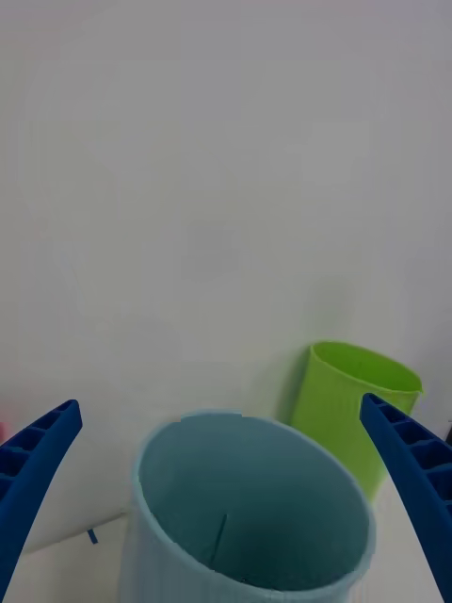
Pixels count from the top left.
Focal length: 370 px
the spot at pixel column 105, row 94-the spot at pixel column 104, row 308 closer to camera	spot at pixel column 105, row 94
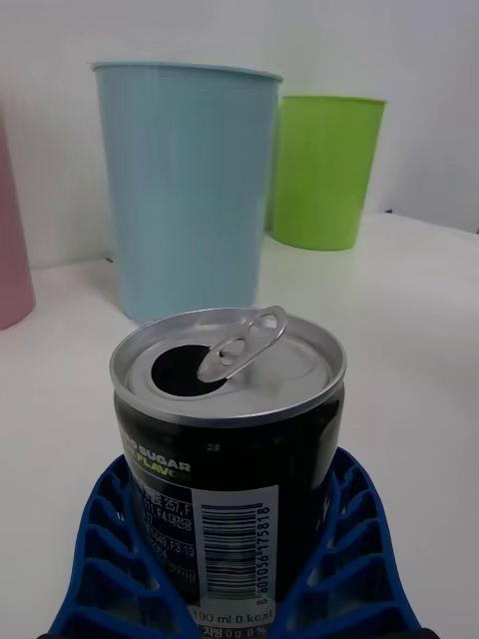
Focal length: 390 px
the spot at pixel column 251, row 156-the spot at pixel column 41, row 515 closer to camera	spot at pixel column 41, row 515
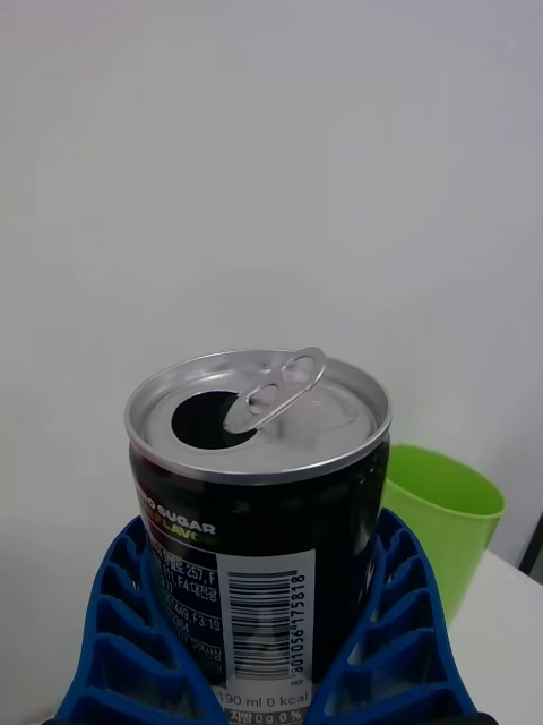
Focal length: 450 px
the spot at pixel column 505, row 382-the spot at pixel column 453, row 43 closer to camera	spot at pixel column 453, row 43
